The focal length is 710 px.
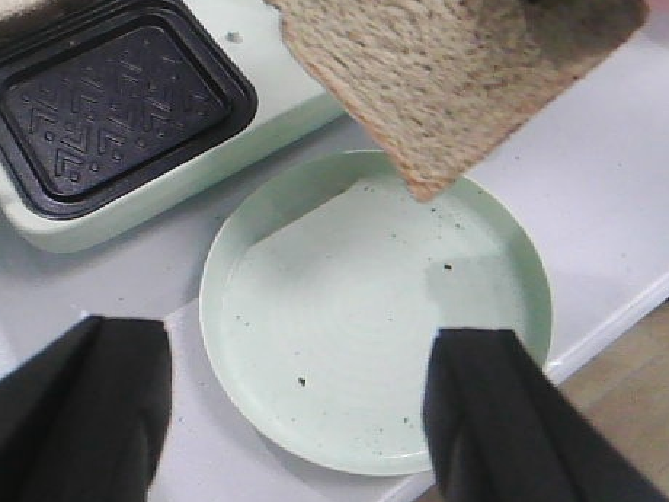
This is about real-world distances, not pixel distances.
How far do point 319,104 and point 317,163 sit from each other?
0.037 metres

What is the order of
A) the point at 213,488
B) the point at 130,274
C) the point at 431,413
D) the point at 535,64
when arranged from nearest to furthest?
the point at 431,413 → the point at 535,64 → the point at 213,488 → the point at 130,274

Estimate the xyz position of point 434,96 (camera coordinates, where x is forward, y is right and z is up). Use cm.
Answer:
(27.6, 3.8, 6.0)

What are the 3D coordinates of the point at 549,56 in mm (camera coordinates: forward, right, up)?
(262, 78, 71)

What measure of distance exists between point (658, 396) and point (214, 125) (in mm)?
1154

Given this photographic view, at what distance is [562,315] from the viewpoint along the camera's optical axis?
1.319 feet

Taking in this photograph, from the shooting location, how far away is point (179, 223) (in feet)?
1.400

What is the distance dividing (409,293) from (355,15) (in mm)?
173

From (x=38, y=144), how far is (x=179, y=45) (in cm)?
10.1

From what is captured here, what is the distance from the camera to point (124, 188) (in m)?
0.368

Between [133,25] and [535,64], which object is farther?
[133,25]

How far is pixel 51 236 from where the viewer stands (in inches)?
14.19

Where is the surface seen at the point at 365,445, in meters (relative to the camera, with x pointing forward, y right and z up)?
(0.363, 0.015, -0.096)

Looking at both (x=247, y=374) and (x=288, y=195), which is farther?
(x=288, y=195)

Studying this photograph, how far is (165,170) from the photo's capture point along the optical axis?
14.69 inches

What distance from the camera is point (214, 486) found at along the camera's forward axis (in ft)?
1.173

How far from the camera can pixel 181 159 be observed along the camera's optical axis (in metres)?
0.377

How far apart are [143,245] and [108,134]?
6.9 cm

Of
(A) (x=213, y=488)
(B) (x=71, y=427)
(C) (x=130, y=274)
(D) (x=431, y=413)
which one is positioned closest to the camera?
(B) (x=71, y=427)

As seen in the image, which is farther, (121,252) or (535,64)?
(121,252)

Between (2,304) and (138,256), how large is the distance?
7.9 cm

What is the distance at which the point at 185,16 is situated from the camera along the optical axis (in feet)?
1.396

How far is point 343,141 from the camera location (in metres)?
0.456
